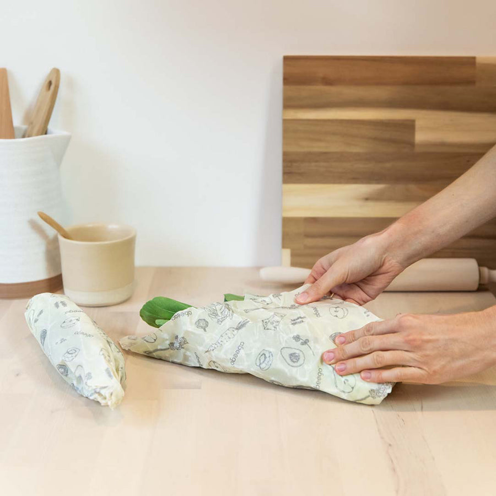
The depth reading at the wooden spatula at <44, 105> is 1.50 meters.
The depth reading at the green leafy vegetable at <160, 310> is 1.35 meters.
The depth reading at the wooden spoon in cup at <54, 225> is 1.45 meters.
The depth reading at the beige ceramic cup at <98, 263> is 1.43 meters.
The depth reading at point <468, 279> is 1.52 meters.
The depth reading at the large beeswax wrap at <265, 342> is 1.25 meters.
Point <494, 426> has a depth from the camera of 1.20 meters.
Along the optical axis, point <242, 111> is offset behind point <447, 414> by 0.33 meters.
